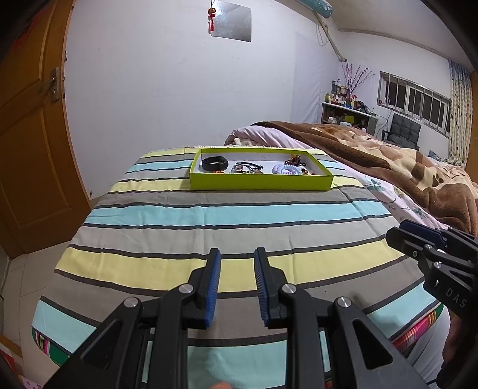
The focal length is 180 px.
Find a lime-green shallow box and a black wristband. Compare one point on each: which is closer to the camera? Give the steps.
Lime-green shallow box: pixel (203, 180), depth ≈ 31.7 cm
Black wristband: pixel (223, 164), depth ≈ 38.6 cm
Compare the depths: 31.7 < 38.6
Closer: lime-green shallow box
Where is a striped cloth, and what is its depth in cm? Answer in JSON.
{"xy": [153, 230], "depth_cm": 23.9}
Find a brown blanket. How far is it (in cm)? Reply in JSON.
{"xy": [377, 156], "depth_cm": 66.7}
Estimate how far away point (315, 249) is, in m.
0.217
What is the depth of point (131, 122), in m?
1.016
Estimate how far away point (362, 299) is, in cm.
14.8
